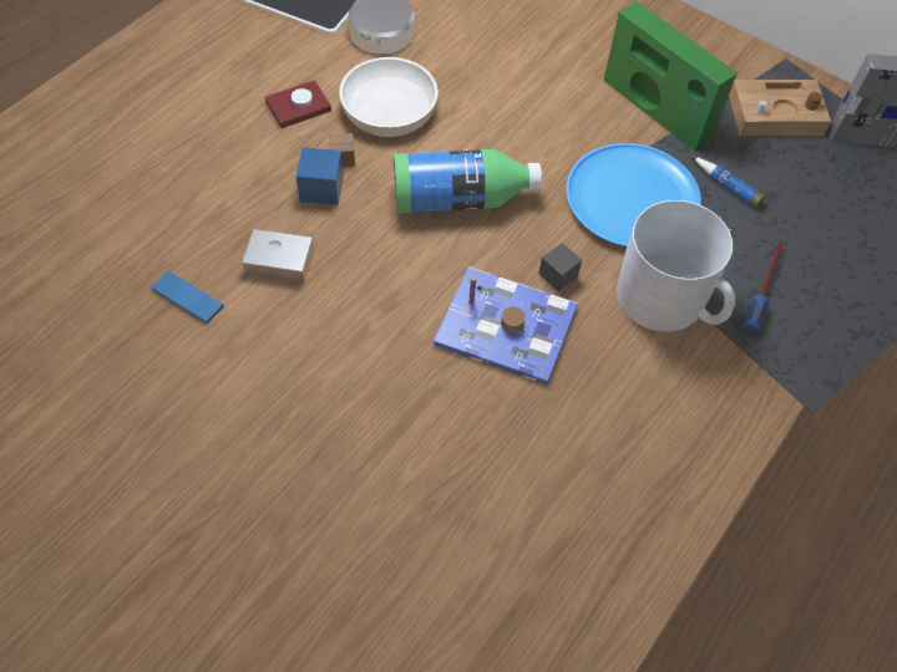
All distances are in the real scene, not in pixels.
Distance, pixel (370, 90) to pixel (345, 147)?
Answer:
approximately 11.8 cm
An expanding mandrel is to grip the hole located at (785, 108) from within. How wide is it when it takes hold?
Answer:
approximately 3.0 cm
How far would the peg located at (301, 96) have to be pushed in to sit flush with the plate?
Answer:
approximately 0.7 cm
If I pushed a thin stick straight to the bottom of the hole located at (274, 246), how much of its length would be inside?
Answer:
approximately 0.4 cm
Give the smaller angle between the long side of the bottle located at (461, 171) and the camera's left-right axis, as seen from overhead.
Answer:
approximately 5 degrees
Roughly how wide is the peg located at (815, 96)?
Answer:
approximately 1.6 cm
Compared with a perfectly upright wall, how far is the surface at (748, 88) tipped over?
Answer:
approximately 90 degrees
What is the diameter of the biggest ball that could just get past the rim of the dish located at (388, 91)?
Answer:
approximately 11.1 cm
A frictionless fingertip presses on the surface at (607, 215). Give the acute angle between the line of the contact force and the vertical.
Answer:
approximately 0 degrees
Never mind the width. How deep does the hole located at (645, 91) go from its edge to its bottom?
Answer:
approximately 1.4 cm
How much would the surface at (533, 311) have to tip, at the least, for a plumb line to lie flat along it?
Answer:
approximately 90 degrees
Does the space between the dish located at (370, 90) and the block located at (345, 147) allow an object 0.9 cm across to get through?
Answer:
yes
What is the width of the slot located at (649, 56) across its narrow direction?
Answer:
approximately 2.6 cm
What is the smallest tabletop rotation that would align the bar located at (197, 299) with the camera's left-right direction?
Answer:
approximately 33 degrees
